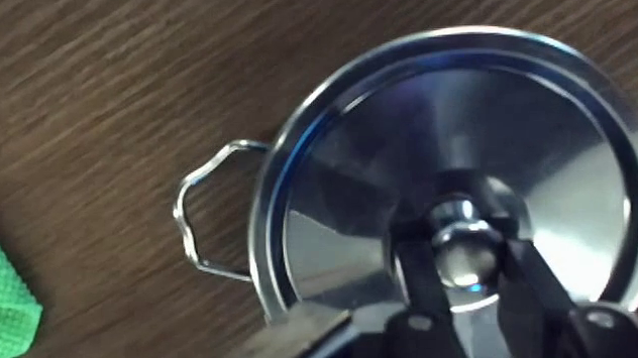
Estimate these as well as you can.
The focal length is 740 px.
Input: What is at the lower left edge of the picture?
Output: It is part of a bright green, textured item that looks like a cloth.
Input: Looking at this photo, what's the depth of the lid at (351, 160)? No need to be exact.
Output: 7 inches
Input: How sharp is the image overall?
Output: Slightly blurry and soft
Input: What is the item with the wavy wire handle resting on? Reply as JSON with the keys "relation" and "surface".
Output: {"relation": "on", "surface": "dark brown wood-grain surface"}
